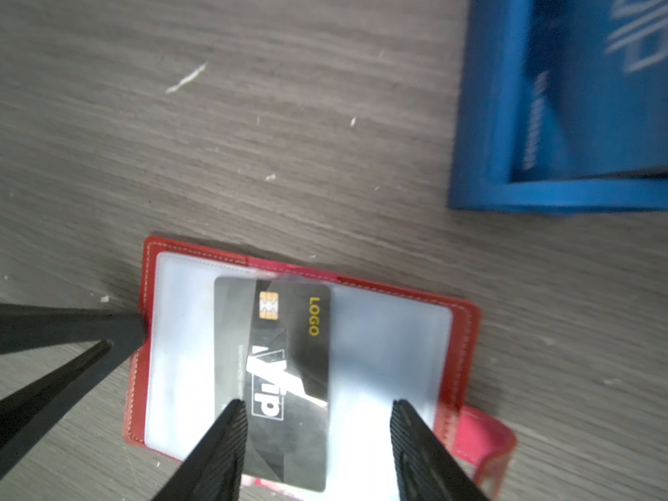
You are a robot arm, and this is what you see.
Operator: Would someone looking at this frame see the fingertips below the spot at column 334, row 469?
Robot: No
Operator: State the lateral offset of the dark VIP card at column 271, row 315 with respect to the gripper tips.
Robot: Left by 2.1 centimetres
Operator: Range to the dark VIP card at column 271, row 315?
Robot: Around 12.3 centimetres
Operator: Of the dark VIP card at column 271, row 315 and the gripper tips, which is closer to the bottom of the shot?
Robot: The gripper tips
